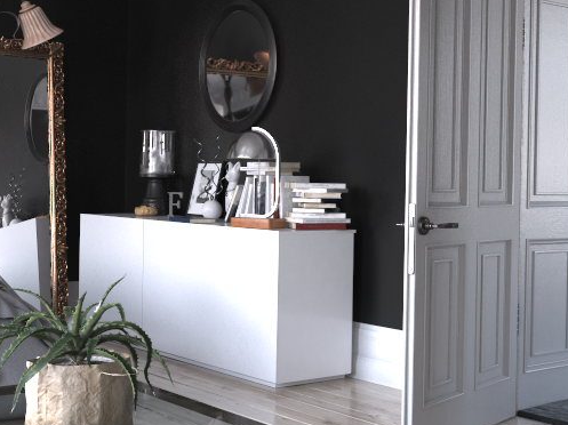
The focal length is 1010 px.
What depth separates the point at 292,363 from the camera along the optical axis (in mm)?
5680

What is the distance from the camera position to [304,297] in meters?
5.72

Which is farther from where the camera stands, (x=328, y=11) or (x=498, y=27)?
(x=328, y=11)

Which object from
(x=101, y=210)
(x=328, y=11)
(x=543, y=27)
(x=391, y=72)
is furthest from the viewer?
(x=101, y=210)

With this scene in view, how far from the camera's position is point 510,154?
499 centimetres

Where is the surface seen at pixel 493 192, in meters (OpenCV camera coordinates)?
(1.01, -0.10, 4.87)

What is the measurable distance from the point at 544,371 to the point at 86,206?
414 cm

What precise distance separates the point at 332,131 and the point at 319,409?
5.98ft

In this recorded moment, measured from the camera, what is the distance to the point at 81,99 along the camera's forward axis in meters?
8.03

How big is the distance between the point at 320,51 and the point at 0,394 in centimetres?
391

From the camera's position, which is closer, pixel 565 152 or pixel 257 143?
pixel 565 152

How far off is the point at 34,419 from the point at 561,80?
3.88 m

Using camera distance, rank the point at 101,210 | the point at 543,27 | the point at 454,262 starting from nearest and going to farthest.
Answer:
the point at 454,262 → the point at 543,27 → the point at 101,210

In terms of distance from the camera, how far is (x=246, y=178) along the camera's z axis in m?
6.35

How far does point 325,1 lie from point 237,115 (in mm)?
1121

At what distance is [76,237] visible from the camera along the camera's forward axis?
805cm

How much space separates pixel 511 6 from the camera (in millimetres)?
4960

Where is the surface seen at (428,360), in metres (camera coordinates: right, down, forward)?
(0.63, 0.64, 4.41)

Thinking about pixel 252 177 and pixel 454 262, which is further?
pixel 252 177

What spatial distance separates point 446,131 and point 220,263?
2025 mm

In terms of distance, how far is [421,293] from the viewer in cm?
430

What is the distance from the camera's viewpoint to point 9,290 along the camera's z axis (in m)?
5.17

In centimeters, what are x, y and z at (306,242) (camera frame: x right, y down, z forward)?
(13, 17, 571)
